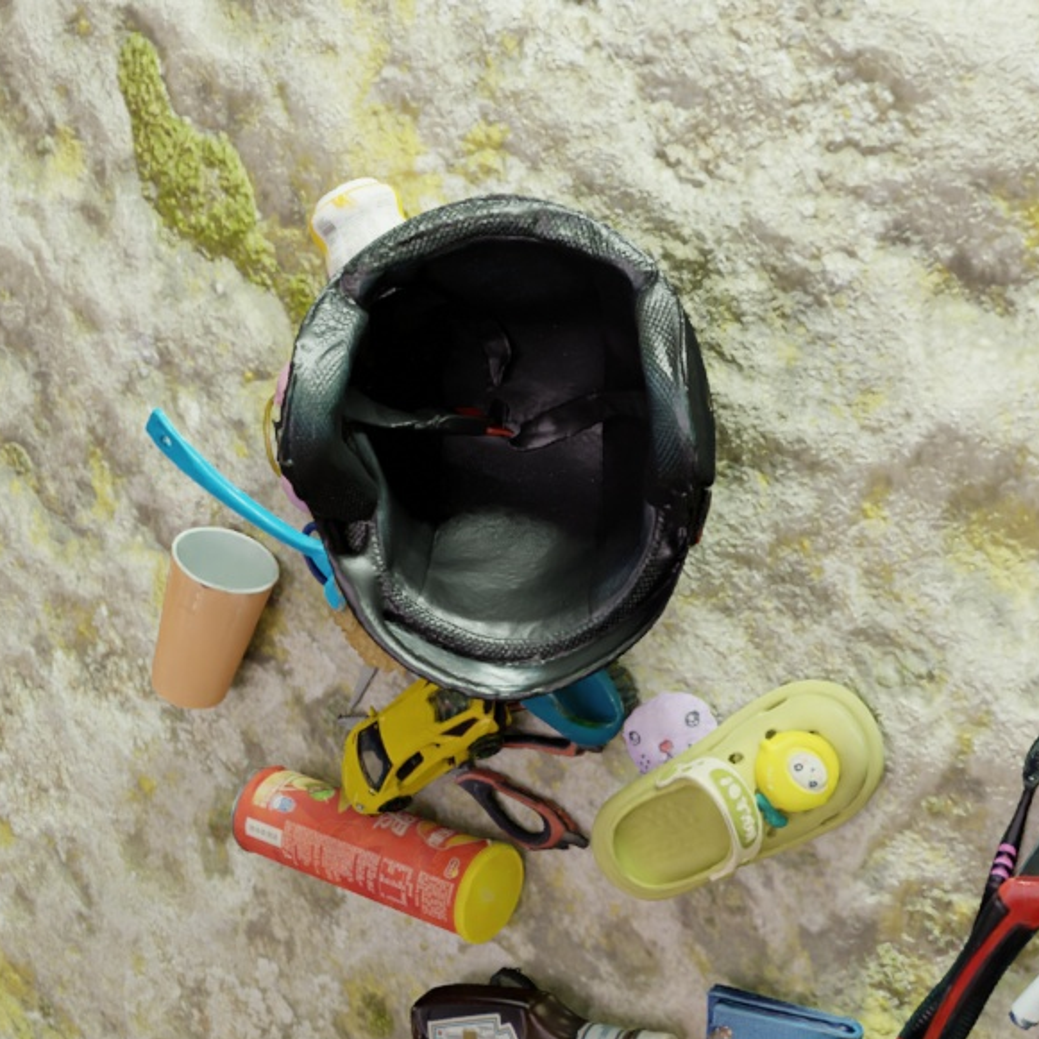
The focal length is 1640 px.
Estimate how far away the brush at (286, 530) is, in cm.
111.1
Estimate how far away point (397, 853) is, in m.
1.135
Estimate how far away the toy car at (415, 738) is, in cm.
111.8
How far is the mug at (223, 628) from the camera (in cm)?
121.6
